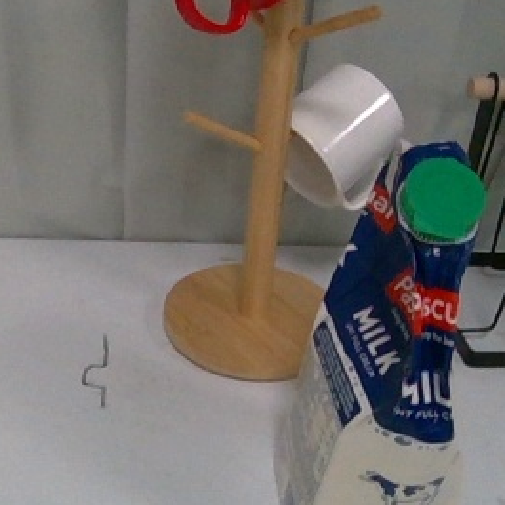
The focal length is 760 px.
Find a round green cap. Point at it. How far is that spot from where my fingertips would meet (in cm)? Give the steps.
Where the fingertips would meet: pixel (213, 410), depth: about 10.2 cm
Round green cap: pixel (441, 191), depth: about 28.2 cm
Ahead = object depth - fingertip depth = 28.2 - 10.2 = 18.0 cm
Right of the fingertips: about 10.1 cm
Down from the fingertips: about -4.3 cm
Distance = sqrt(ahead^2 + right^2 + down^2) = sqrt(18.0^2 + 10.1^2 + (-4.3)^2) = 21.1 cm
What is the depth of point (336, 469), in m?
0.333
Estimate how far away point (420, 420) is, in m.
0.297
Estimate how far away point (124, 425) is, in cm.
46.0
